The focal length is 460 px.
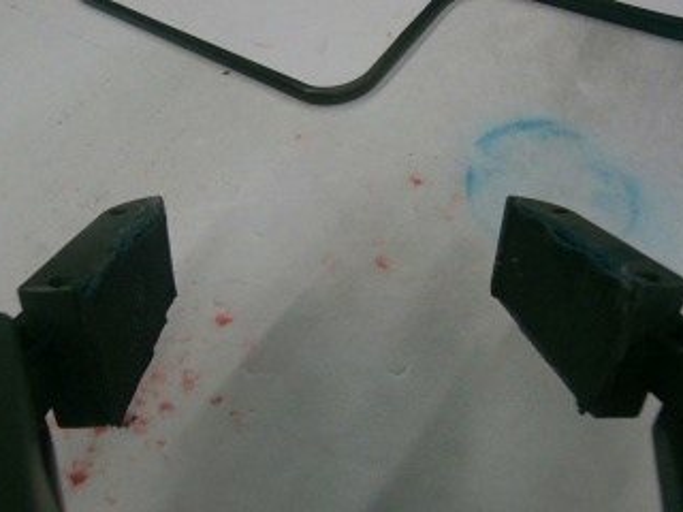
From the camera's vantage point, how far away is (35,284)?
0.07 m

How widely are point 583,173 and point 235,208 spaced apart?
102 millimetres

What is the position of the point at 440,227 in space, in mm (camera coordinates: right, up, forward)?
(28, 8, 132)

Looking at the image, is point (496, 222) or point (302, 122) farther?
point (302, 122)

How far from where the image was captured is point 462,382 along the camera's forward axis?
113mm

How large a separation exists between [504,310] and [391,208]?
4.2 cm

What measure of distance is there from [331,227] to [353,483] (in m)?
0.07

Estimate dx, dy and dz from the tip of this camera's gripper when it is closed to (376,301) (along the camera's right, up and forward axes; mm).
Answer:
(12, -17, 16)

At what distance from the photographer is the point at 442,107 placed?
15.2 cm

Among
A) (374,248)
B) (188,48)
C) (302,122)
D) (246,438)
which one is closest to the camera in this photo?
(246,438)

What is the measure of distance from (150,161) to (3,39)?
11.2cm

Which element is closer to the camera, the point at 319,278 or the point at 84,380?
the point at 84,380

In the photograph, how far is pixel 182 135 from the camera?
15.6 cm

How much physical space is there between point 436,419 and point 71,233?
0.12m

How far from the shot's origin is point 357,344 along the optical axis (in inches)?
4.67

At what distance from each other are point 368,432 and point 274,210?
0.07 meters

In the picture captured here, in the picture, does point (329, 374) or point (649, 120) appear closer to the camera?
point (329, 374)

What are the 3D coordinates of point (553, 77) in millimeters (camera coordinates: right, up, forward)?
(68, 58, 154)

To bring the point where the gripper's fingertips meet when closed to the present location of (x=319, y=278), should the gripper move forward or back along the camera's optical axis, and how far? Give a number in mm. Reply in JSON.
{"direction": "forward", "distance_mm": 20}

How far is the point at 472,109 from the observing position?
0.15 metres

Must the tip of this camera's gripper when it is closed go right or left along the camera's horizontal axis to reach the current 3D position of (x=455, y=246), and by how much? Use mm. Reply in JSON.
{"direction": "right", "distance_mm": 34}

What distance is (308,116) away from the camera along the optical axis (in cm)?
15.5

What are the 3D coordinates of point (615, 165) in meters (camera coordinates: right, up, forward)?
(0.078, 0.026, 0.137)

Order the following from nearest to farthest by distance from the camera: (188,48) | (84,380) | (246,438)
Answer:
(84,380)
(246,438)
(188,48)

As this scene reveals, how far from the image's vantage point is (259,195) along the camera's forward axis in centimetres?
14.2

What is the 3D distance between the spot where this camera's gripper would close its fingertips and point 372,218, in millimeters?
31

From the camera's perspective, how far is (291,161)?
5.80 inches
